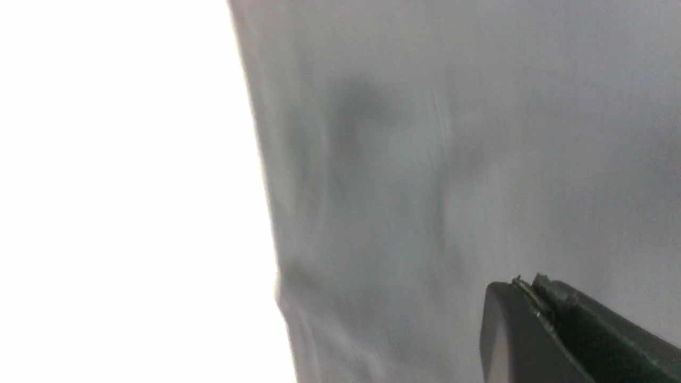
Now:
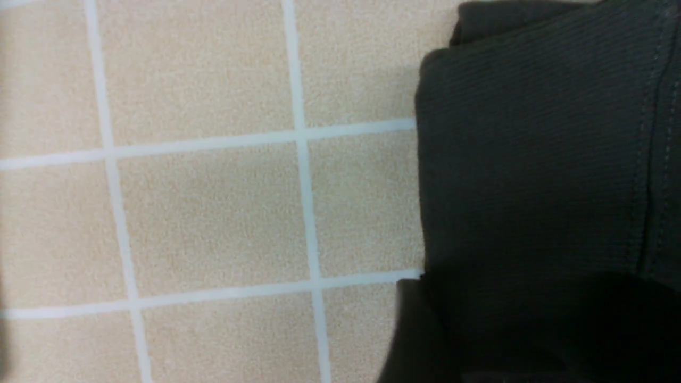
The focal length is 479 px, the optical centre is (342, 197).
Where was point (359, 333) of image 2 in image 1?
out of view
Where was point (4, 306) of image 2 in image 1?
out of view
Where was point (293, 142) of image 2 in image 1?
out of view
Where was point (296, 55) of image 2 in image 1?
out of view
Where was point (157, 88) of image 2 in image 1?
out of view
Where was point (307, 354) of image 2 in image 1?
out of view
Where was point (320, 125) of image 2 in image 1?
out of view
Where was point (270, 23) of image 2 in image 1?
out of view
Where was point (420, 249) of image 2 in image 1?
out of view
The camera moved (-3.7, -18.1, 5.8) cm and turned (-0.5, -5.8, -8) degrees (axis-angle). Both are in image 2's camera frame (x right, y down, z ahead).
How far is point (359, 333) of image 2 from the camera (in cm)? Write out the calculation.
Match in image 1: out of view, so can't triangulate
Depth by eye ≈ 12.2 cm
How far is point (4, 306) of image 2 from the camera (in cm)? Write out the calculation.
Match in image 1: out of view, so can't triangulate
Depth by eye ≈ 12.4 cm
